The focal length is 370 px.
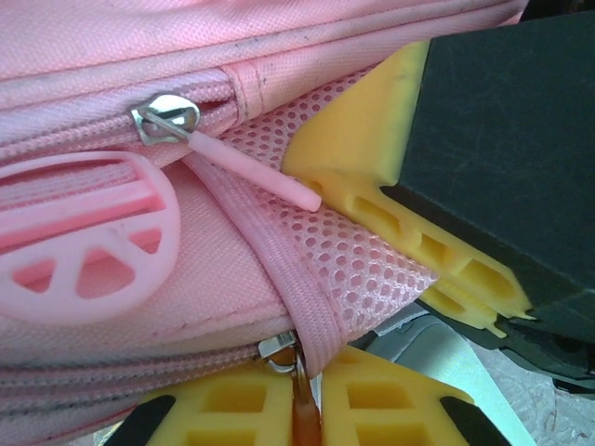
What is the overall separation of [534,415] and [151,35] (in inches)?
12.70

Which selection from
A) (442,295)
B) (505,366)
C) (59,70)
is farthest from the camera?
(505,366)

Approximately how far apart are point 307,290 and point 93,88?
0.179ft

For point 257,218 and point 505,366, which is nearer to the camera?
point 257,218

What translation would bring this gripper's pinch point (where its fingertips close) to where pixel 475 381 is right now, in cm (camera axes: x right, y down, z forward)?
(8.0, 3.9, 7.6)

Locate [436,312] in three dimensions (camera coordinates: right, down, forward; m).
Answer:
(0.035, 0.023, 0.095)

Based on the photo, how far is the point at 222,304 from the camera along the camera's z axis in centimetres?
6.7

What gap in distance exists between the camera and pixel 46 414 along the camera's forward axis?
61 millimetres

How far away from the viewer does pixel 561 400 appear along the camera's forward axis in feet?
0.89

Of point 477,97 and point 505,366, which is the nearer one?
point 477,97

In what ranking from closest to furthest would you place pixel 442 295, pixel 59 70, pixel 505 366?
pixel 59 70 < pixel 442 295 < pixel 505 366

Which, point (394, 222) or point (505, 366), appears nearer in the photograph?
point (394, 222)

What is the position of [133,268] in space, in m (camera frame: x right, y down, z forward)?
(-0.031, 0.008, 0.066)

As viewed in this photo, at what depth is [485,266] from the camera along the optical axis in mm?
66

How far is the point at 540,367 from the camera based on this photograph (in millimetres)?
80

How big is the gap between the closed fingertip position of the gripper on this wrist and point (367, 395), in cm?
2.5

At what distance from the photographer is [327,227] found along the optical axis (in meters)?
0.08

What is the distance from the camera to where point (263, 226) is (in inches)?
2.89

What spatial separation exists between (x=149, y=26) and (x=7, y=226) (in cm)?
4.4

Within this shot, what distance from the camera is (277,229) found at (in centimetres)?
7.4

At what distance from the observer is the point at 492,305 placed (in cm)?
6.9

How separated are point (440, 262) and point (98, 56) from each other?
0.07 meters

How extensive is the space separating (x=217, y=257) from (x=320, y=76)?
5.6 cm

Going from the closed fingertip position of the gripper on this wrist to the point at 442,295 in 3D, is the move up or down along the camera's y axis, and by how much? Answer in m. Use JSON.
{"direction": "up", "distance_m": 0.018}

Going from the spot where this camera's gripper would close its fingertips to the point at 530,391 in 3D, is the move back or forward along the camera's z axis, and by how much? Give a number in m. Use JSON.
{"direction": "forward", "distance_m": 0.165}

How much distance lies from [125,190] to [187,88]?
25 millimetres

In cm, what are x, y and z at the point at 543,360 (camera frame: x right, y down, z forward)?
(5.1, 2.9, 7.6)
